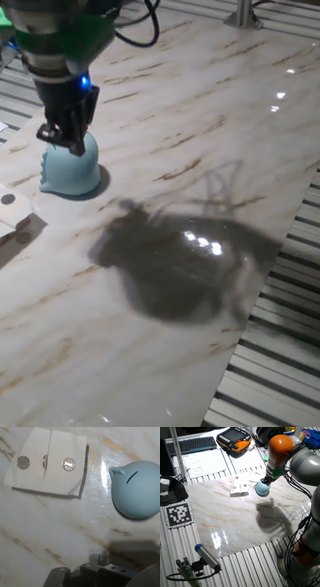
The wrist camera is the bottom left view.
The scene depth at the coins located at (69, 464) is 15 in.
The range from the camera to pixel (11, 461) is 16 in.
Between pixel (144, 471) and pixel (17, 532), the more distant from the lens is pixel (17, 532).
